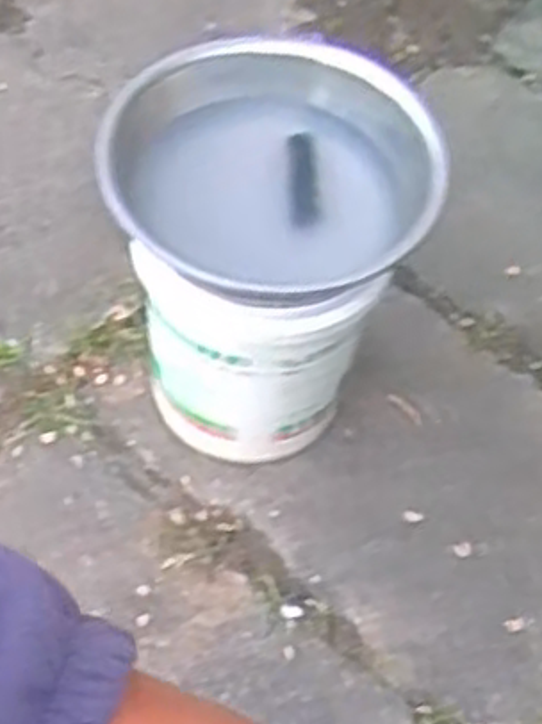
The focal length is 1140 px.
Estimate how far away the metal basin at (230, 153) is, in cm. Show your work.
Opposite edges: (95, 168), (449, 171)
True span: about 41.4 cm
Apparent span = sqrt((449 - 95)^2 + (171 - 168)^2) = 354 px
Distance = focal length * true span / apparent span = 1140 * 41.4 / 354 = 133.3 cm
